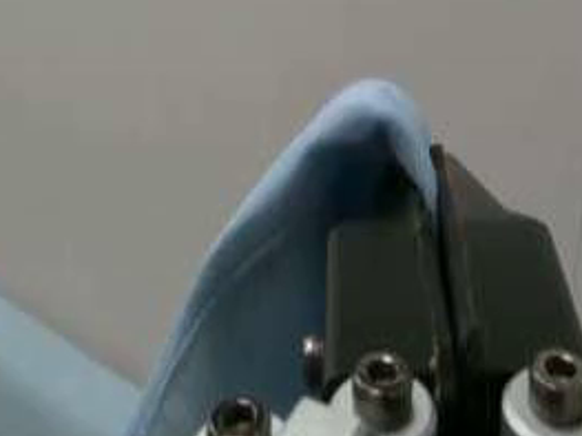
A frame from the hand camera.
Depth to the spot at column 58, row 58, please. ~121.2 centimetres.
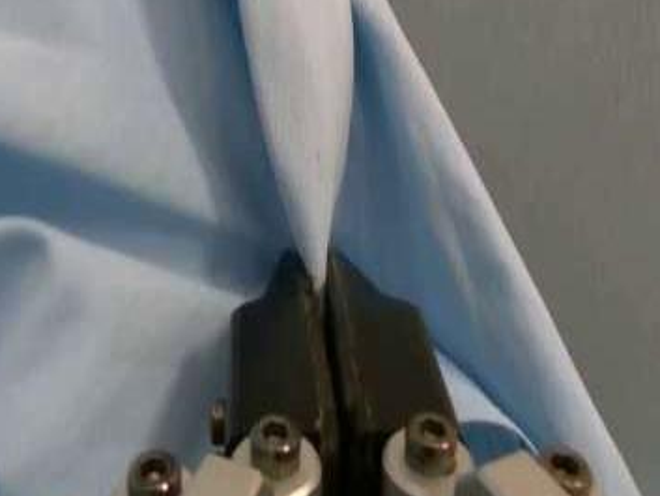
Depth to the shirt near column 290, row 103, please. ~13.0 centimetres.
